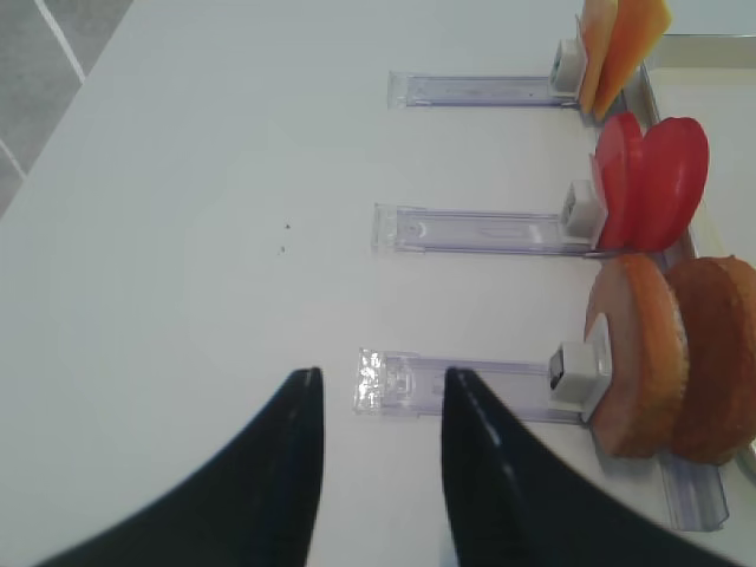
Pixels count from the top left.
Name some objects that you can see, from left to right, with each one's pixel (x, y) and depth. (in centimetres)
clear plastic rail: [395, 228], 40.4 cm
clear plastic rail: [396, 384], 33.5 cm
clear plastic rail: [405, 90], 49.1 cm
orange toy cheese slice: [598, 18], 42.1 cm
red toy tomato slice: [619, 147], 33.9 cm
orange toy cheese slice: [639, 25], 39.8 cm
brown toy bread slice: [640, 408], 24.0 cm
red toy tomato slice: [673, 175], 32.2 cm
white tray: [709, 79], 47.4 cm
brown toy bread slice: [716, 298], 26.1 cm

